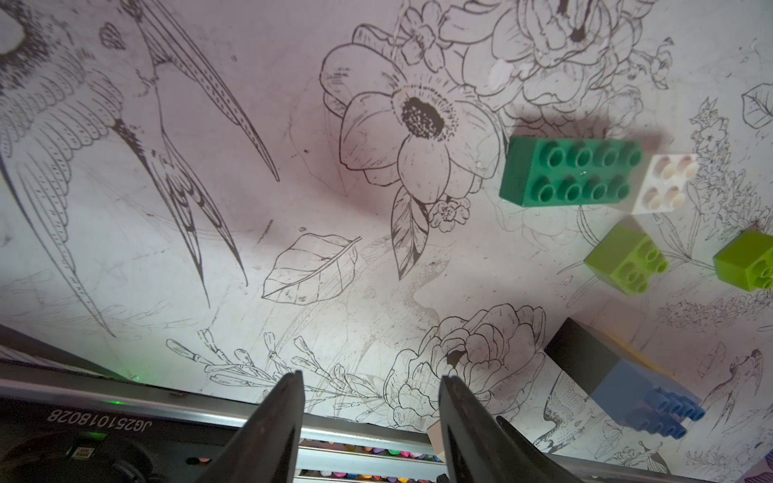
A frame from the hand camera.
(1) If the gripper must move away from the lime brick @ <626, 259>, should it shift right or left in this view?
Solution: left
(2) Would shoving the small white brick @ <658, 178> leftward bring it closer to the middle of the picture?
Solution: yes
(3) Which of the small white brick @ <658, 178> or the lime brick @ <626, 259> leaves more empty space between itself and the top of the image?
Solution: the lime brick
